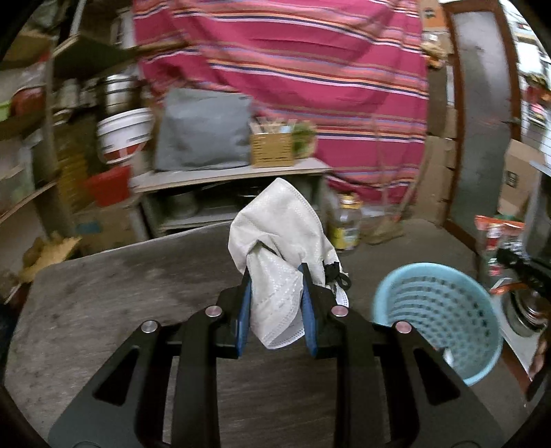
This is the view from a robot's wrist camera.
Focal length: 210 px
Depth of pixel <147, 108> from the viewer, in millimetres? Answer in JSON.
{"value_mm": 805}

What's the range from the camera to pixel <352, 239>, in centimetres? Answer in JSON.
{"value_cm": 112.2}

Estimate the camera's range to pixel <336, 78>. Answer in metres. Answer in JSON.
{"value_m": 0.978}

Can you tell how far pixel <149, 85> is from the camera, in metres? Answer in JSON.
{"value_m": 0.847}

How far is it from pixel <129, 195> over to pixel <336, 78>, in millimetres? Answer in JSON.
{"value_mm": 1211}

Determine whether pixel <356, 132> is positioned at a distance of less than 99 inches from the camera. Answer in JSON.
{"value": true}

